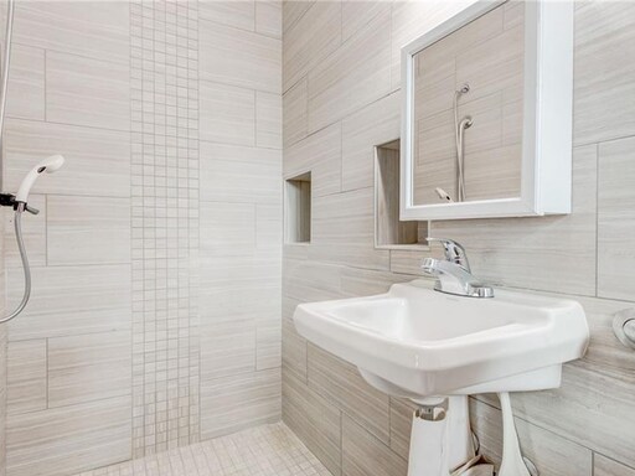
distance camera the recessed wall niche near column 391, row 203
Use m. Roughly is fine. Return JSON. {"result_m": 1.24}
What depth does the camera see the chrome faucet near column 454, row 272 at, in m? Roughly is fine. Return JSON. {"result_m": 0.90}
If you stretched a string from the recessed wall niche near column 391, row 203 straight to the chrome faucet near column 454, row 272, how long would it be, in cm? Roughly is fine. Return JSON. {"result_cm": 39}
